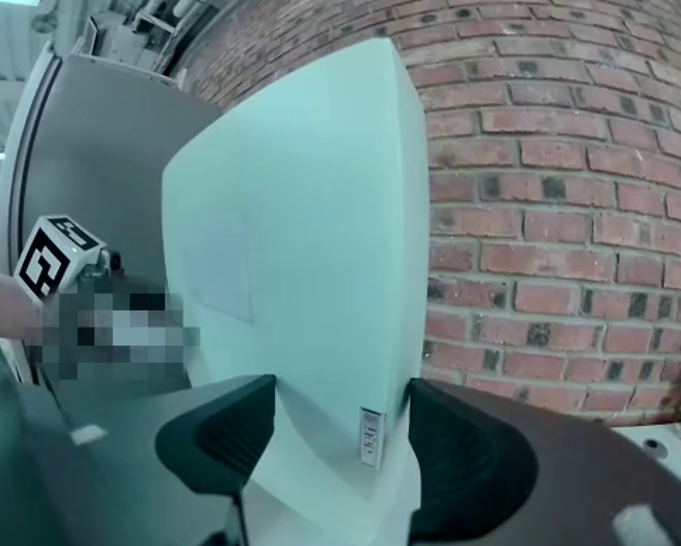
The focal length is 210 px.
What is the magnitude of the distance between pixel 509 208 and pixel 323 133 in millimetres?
345

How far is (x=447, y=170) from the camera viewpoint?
0.32 m

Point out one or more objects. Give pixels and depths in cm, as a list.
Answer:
- small label [370, 436]: 7.4 cm

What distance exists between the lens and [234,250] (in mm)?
101

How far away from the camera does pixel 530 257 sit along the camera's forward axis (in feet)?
0.87

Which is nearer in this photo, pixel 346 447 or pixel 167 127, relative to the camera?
pixel 346 447

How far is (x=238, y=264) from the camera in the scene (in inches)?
3.97

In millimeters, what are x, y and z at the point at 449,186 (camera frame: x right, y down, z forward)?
(181, -144, 320)

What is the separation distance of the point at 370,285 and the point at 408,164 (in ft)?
0.14

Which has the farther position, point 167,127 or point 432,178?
point 167,127

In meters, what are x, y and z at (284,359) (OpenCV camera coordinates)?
(-0.027, 0.041, 0.095)

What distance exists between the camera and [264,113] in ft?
0.27

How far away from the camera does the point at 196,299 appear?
128 mm

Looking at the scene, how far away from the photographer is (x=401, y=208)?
6.1cm

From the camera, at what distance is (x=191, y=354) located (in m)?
0.14

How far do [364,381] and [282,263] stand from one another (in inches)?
2.23

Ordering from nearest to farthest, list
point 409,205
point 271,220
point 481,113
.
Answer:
point 409,205
point 271,220
point 481,113

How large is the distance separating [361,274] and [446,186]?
1.110 ft
